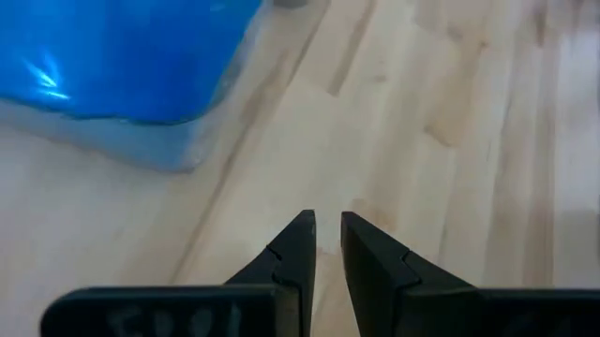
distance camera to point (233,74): 25.8 cm.
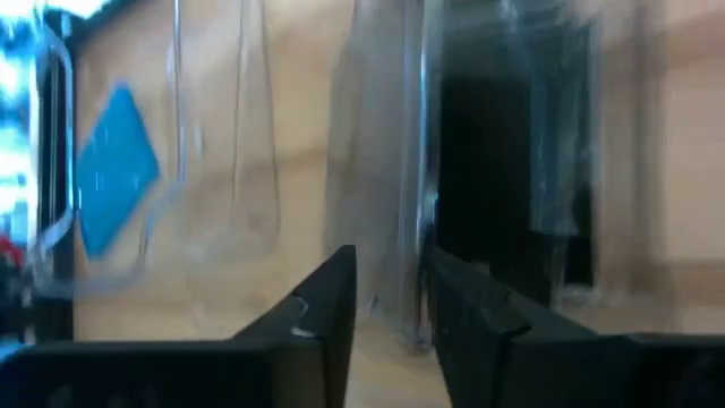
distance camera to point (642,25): 16.6 cm.
